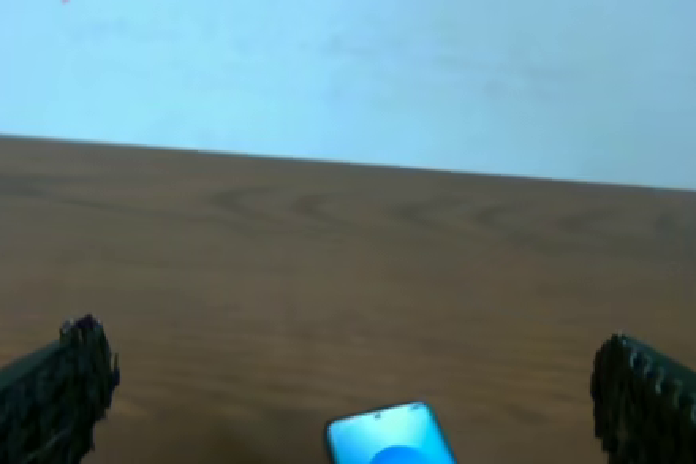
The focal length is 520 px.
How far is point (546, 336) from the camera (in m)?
0.445
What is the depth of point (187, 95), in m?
0.598
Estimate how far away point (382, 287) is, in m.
0.472
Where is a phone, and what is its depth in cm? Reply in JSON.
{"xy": [383, 437], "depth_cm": 33.5}
